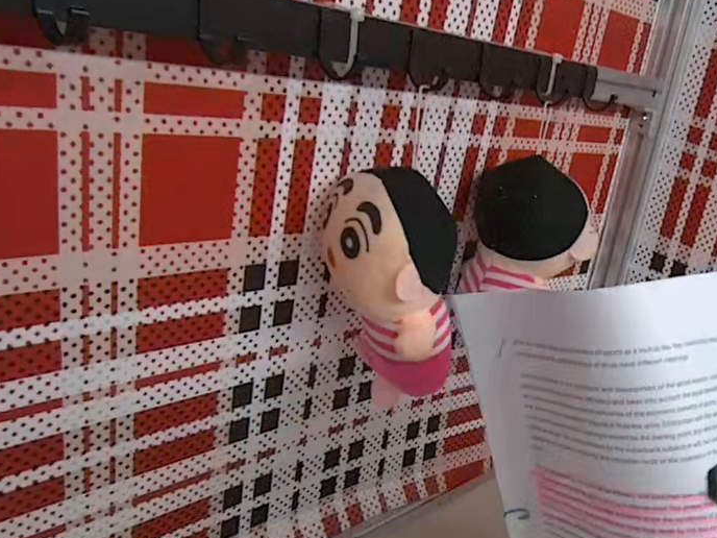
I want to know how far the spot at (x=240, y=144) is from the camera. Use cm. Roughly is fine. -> 54
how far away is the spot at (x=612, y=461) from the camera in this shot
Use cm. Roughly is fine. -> 35
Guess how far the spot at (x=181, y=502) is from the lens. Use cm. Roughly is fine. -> 63
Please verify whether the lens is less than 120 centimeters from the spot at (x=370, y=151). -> Yes
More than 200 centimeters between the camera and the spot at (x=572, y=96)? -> No
